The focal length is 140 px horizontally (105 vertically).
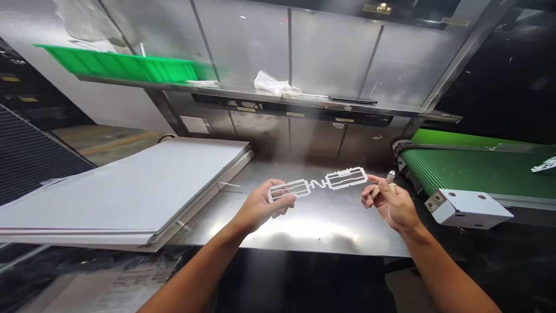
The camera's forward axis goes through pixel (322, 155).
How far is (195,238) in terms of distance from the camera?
1.185 feet

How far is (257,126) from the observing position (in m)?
0.637

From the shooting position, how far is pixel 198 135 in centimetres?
70.0

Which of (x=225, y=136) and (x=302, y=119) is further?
(x=225, y=136)

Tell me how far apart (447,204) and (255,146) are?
0.795 meters

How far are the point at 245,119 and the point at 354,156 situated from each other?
57.0cm

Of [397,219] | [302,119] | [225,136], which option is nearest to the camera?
[397,219]

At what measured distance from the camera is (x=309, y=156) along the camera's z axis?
760mm

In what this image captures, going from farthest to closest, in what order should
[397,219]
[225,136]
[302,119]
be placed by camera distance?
[225,136] → [302,119] → [397,219]

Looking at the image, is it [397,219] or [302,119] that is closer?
[397,219]

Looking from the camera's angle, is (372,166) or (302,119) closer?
(302,119)

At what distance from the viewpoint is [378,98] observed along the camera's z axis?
530mm

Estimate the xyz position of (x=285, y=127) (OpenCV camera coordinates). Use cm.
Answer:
(-17.4, -17.7, 64.7)

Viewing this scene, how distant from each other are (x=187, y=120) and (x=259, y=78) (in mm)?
443

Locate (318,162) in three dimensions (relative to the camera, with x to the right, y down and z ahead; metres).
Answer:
(-0.025, 0.045, 0.779)

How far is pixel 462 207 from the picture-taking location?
0.958ft

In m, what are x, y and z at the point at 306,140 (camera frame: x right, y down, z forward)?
(-0.083, -0.103, 0.693)

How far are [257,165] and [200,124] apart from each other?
351mm

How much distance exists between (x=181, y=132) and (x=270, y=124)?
0.464m

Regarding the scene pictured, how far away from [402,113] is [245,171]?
689 millimetres

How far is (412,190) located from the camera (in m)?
0.611

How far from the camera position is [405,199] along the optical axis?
27.2 cm

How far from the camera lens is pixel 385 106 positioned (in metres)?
0.547
